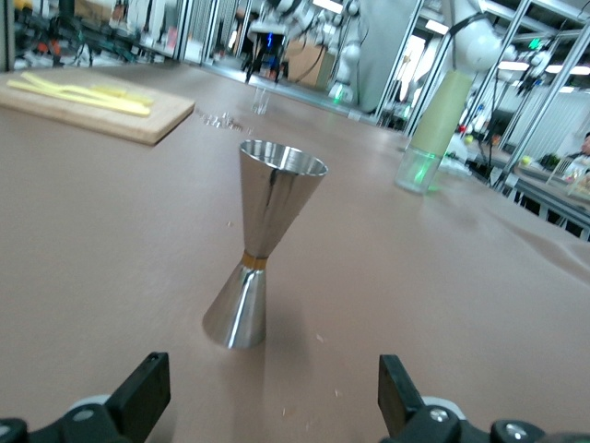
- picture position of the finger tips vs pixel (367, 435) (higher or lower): higher
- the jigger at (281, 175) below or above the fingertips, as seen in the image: above
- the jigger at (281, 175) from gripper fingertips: 8.5 cm
